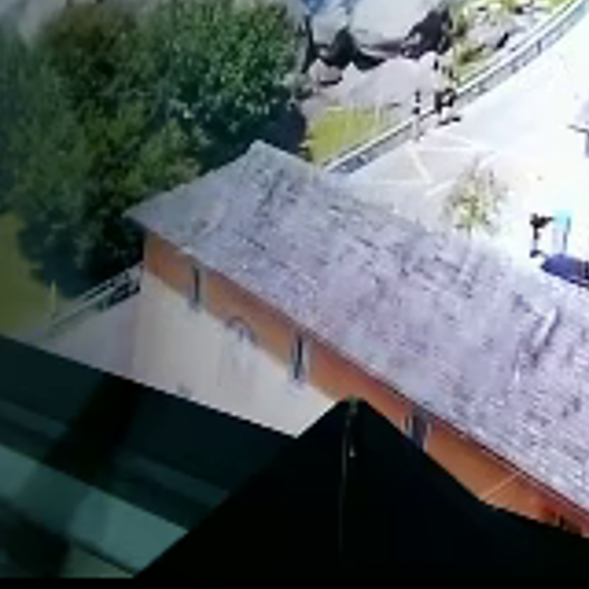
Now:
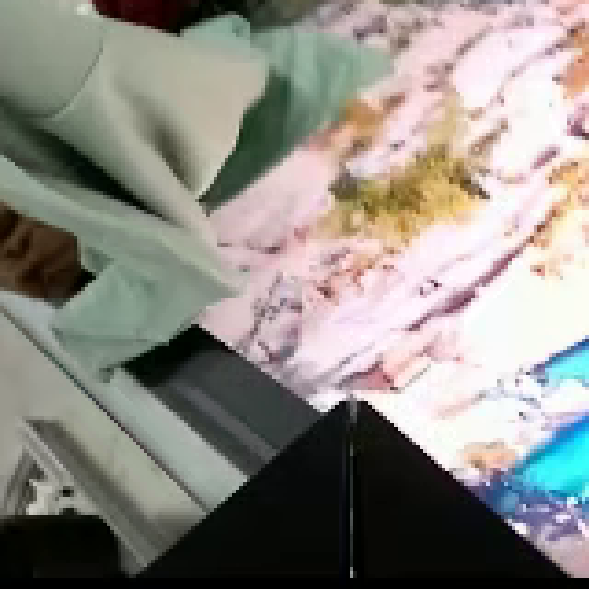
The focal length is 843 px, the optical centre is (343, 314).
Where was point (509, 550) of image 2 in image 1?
on the gripper
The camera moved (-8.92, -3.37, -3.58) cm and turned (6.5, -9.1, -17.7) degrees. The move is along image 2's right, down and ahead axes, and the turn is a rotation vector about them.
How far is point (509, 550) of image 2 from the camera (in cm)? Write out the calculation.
In image 1: it moves with the camera, so can't triangulate
Depth by eye ≈ 14.6 cm
